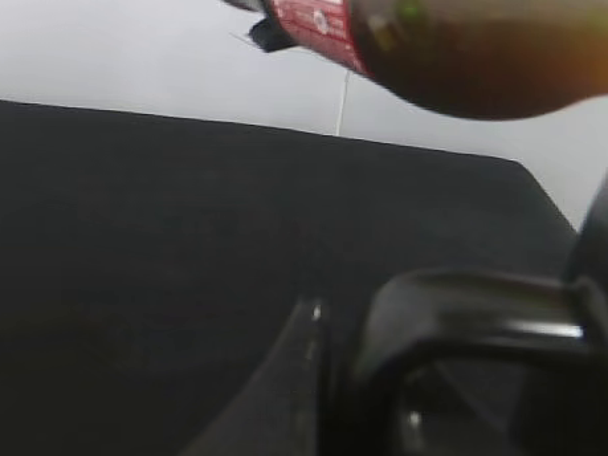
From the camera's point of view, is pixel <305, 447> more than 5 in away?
No
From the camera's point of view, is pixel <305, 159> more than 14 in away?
Yes
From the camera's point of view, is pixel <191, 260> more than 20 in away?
No
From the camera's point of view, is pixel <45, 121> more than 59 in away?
No
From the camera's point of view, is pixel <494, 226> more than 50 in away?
No
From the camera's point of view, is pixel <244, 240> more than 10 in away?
Yes
